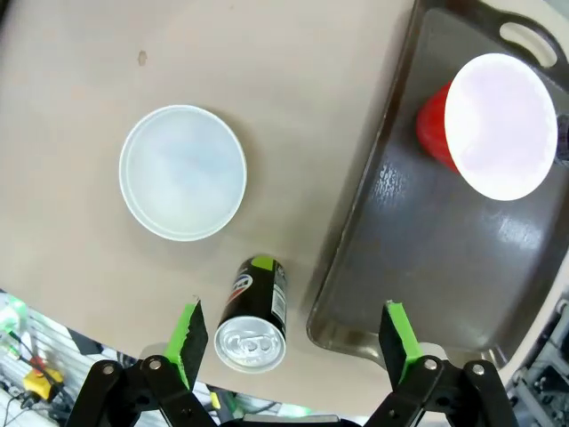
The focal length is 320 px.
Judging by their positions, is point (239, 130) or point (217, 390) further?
point (217, 390)

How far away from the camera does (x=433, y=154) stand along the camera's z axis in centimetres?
26.9

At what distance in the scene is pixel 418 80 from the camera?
265mm

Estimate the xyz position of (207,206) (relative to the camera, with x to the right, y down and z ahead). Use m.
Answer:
(-0.075, -0.013, 0.307)

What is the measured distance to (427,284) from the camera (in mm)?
321

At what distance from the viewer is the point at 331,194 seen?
30.2cm

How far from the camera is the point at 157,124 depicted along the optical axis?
254 millimetres

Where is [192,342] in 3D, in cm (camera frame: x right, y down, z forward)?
(-3.7, 4.8, 11.7)

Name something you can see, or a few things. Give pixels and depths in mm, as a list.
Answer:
- can (252,316): 213 mm

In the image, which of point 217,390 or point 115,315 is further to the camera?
point 217,390

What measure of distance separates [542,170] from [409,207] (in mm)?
141

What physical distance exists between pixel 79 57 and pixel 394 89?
1.076 feet

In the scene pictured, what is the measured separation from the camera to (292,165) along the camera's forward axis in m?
0.296

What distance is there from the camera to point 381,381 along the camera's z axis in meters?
0.364

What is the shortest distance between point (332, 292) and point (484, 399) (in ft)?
0.829

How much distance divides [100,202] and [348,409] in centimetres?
40.2

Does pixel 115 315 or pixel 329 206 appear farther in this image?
pixel 115 315

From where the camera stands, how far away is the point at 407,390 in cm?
8.2
